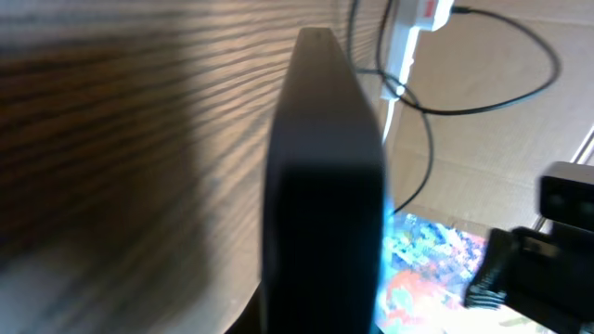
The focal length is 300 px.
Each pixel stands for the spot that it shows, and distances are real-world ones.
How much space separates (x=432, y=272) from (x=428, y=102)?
24.05 inches

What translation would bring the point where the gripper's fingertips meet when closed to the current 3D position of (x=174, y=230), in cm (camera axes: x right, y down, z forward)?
(-4.5, -1.0, 1.6)

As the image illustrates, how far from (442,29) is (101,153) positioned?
85.4 centimetres

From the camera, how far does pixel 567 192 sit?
0.715 ft

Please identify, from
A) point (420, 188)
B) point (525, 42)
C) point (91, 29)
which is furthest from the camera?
point (420, 188)

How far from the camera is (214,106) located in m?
0.113

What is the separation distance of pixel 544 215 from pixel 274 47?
0.816 feet

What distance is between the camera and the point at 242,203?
0.504ft

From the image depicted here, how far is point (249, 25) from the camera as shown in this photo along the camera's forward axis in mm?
118

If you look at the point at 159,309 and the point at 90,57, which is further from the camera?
the point at 159,309

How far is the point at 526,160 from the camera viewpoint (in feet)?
2.560

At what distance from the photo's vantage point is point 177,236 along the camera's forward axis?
0.375 ft

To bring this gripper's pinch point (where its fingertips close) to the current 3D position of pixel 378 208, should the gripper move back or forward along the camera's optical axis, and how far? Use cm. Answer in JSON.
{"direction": "back", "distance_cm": 5.1}

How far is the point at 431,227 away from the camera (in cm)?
98.9

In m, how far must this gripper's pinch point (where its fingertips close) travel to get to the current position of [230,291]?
0.090

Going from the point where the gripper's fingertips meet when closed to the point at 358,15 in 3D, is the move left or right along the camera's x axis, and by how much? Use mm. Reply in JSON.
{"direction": "right", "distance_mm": 50}

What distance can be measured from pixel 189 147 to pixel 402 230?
3.417 ft

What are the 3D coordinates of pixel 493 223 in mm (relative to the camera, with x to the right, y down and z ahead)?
(582, 166, 890)

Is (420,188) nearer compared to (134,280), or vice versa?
(134,280)

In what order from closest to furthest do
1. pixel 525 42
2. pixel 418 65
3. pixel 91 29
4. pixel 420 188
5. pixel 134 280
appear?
pixel 91 29, pixel 134 280, pixel 525 42, pixel 418 65, pixel 420 188

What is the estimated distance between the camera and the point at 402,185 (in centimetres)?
96.7

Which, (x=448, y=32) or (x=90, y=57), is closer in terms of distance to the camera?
(x=90, y=57)

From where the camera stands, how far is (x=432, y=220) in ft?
3.195

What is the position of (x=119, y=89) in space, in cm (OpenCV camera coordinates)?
(-4.6, -2.0, 7.7)

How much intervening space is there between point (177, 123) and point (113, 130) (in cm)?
2.2

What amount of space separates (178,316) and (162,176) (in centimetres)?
6.9

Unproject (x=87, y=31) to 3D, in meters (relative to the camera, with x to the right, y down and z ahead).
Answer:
(-0.047, -0.030, 0.067)
